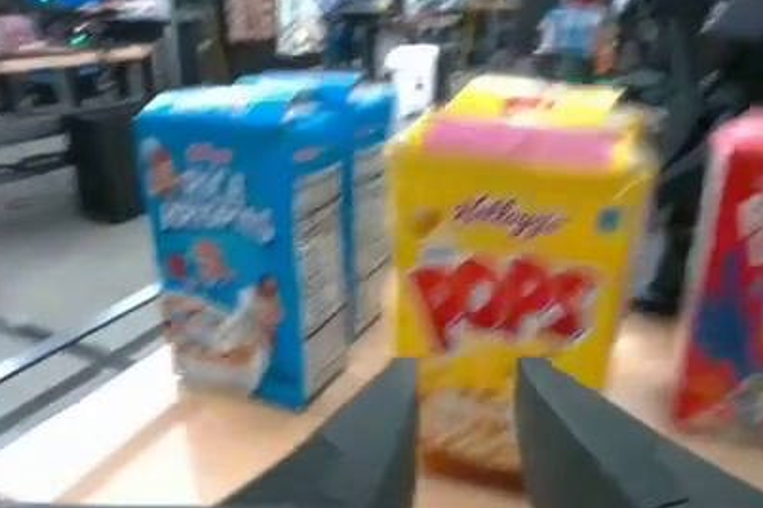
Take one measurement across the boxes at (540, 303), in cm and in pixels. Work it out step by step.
Real span ≈ 7.2 cm
Endpoints: (397, 292), (621, 310)
Span in pixels = √((621 − 397)² + (310 − 292)²) = 225 px
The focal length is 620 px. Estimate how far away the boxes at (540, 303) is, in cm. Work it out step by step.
Depth = focal length × real span / span in pixels = 620 × 7.2 / 225 = 19.8 cm
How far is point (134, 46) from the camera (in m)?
3.669
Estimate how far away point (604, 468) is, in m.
0.068
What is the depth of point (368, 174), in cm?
29.3
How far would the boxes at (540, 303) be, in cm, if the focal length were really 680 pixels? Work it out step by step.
Depth = focal length × real span / span in pixels = 680 × 7.2 / 225 = 21.8 cm
